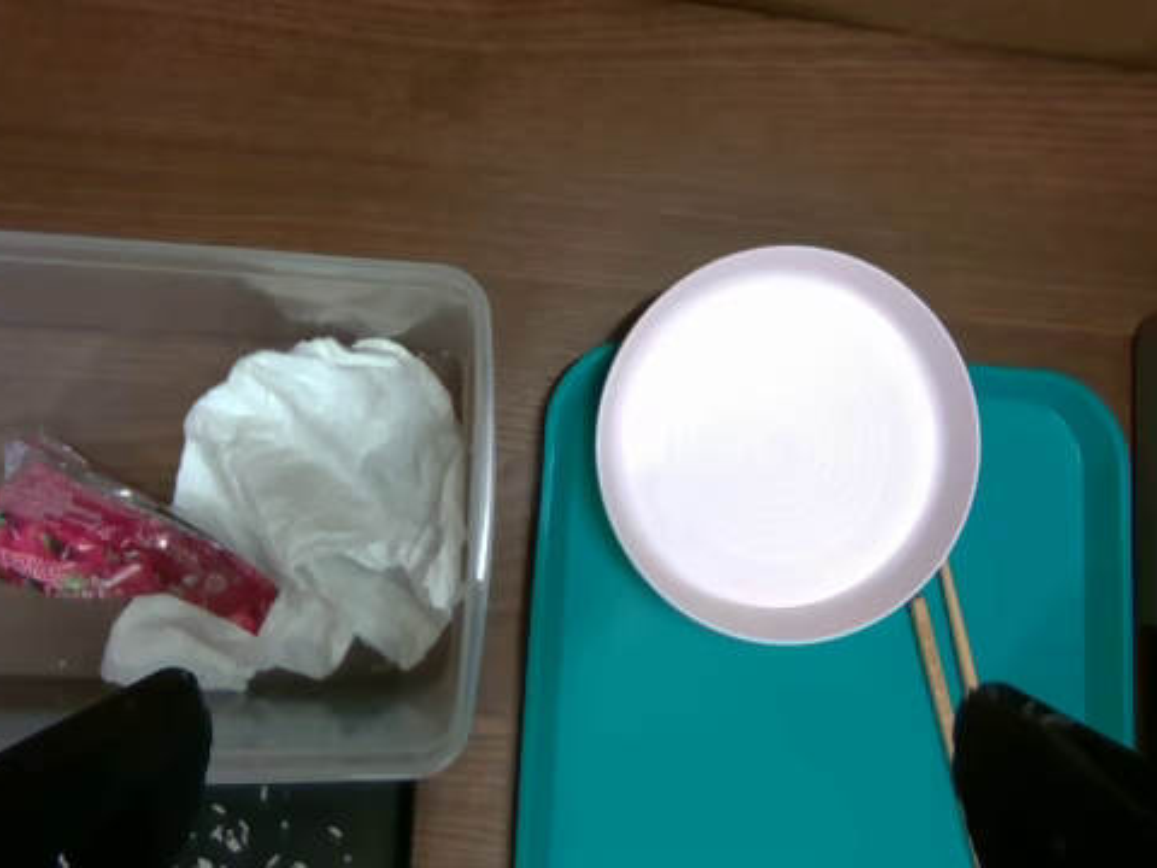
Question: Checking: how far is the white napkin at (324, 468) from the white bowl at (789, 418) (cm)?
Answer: around 22.3 cm

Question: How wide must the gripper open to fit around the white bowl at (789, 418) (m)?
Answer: around 0.185 m

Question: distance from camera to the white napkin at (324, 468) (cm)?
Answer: around 34.8 cm

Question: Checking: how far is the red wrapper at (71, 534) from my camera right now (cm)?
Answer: around 32.6 cm

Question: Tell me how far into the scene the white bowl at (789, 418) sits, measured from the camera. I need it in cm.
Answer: around 39.0 cm

